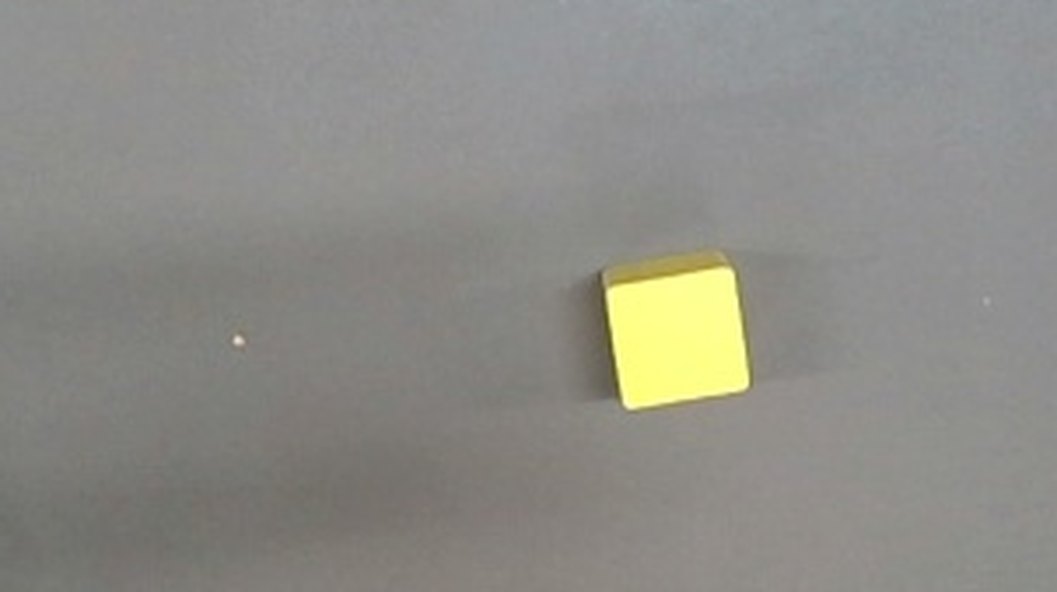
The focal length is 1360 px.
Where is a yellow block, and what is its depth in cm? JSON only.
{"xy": [673, 306], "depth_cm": 52.0}
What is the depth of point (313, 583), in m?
0.597
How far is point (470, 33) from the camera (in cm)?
54.3
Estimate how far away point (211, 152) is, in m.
0.557
